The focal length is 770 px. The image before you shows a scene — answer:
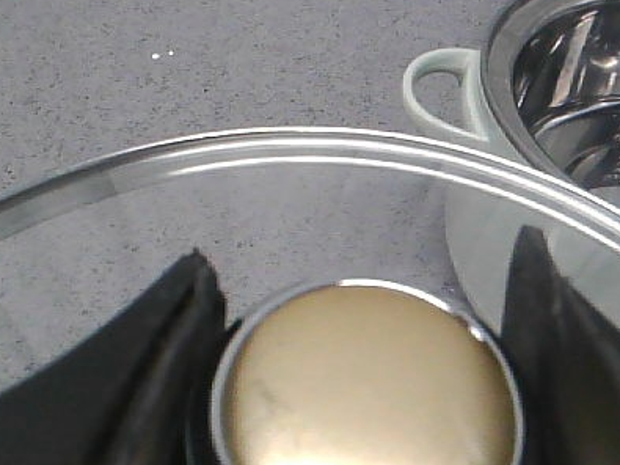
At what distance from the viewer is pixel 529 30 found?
37.7 centimetres

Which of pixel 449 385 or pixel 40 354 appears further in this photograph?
pixel 40 354

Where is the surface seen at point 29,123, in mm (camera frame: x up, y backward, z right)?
(75, -536, -189)

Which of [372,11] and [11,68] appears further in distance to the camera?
[372,11]

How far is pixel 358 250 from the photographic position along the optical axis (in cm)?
43.4

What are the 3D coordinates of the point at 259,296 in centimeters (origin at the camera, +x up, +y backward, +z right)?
(-3.3, -42.3, -2.6)

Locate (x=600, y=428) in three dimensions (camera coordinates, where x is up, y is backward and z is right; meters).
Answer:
(-0.022, -0.087, 0.032)

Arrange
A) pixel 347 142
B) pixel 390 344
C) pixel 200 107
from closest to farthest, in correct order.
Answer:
pixel 390 344
pixel 347 142
pixel 200 107

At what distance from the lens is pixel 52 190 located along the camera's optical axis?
18.2cm

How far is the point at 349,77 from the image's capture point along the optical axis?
0.57 m

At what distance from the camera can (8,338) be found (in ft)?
1.29

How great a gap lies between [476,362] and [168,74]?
50.7cm

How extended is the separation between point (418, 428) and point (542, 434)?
18 millimetres

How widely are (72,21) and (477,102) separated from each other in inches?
15.78

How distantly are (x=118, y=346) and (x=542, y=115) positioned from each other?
1.224ft

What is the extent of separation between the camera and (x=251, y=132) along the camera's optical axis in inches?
7.91

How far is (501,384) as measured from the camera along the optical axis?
0.329ft

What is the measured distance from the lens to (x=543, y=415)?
4.03 inches

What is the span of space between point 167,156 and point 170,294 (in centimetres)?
9.5

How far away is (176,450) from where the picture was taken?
0.10 metres

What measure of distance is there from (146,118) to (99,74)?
0.221ft

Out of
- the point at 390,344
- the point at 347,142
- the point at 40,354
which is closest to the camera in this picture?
the point at 390,344

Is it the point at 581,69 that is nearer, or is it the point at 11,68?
the point at 581,69
